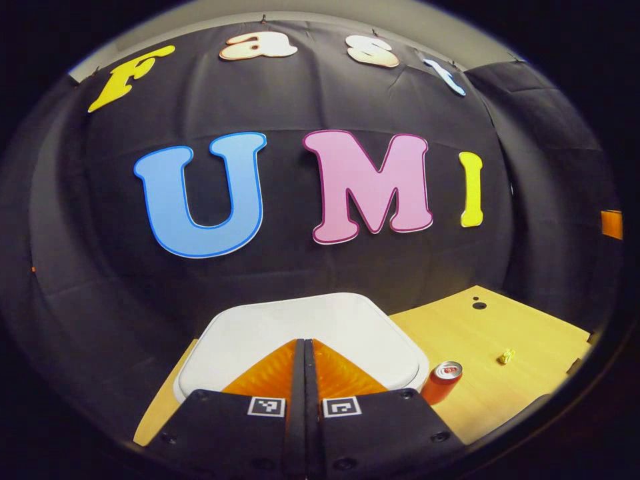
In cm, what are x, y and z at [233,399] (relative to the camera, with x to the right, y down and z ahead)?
(-3.2, 7.1, 5.6)

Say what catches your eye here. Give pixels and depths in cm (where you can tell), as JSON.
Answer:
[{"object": "white bin lid", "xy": [305, 323], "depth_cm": 21.9}, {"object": "pop can", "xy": [443, 382], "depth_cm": 23.8}, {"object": "crumpled paper", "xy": [506, 357]}]

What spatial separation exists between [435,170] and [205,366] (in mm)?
695

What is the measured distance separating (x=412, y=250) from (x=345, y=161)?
342mm

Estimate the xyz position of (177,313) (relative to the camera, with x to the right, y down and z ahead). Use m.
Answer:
(-0.398, 0.234, 0.465)

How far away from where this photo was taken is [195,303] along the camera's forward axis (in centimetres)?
47.0

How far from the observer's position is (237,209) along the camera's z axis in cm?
43.4

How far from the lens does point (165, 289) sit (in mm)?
437

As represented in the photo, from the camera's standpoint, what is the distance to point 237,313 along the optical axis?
255mm

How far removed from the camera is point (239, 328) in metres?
0.211

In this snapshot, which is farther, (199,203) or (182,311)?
(182,311)

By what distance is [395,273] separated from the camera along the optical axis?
1.958 ft

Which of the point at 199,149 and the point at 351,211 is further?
the point at 351,211

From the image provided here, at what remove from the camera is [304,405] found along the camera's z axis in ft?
0.203

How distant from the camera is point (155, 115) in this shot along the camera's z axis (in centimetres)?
30.9

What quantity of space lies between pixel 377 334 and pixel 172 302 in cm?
53.7

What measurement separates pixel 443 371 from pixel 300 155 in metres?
0.577
